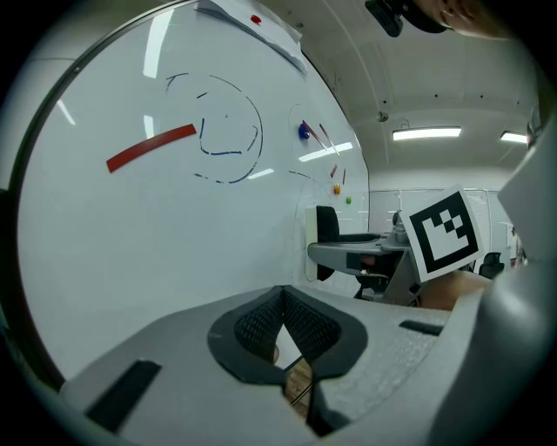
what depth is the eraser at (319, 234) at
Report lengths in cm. roughly 18.4 centimetres
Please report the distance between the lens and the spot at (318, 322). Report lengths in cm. roughly 6.2 centimetres
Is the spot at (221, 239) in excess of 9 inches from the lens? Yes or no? no
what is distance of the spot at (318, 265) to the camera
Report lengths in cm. roughly 17.8 centimetres
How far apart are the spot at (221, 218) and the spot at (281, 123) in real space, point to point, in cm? roughly 17.0 centimetres
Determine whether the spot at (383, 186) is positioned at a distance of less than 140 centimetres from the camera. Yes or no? no
